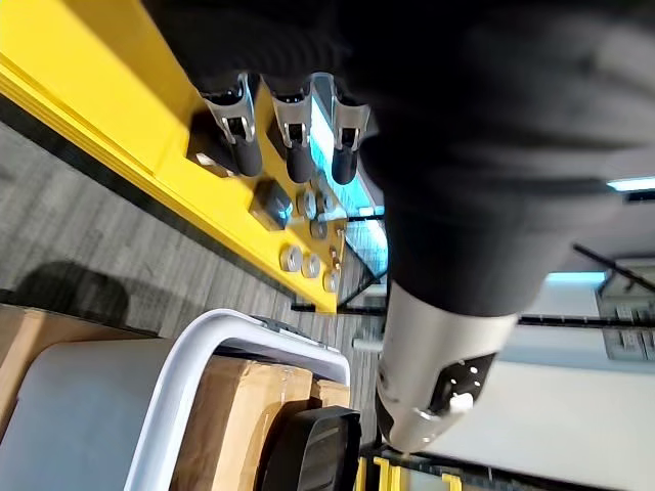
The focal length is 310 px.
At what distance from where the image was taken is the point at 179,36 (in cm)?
7.6

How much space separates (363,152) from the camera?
0.072m

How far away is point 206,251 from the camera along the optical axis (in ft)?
2.884

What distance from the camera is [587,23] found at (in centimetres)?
4.1

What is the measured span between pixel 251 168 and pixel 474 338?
0.137 meters

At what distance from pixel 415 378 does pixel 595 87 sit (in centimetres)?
8.0

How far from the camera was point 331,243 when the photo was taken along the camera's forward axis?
3.555ft

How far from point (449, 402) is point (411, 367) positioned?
20 mm

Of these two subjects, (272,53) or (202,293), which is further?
(202,293)

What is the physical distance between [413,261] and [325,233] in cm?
98.5

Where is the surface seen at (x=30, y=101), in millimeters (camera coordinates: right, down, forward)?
(-356, -177, 356)

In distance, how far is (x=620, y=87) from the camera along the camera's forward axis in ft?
0.151

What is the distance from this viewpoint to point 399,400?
0.105 m

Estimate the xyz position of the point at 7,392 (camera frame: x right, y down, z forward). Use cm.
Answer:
(-37.4, 15.8, 34.6)

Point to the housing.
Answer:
[312, 455]

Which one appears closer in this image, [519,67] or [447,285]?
[519,67]

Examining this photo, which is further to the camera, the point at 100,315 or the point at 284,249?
the point at 284,249

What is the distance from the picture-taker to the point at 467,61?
0.155 ft
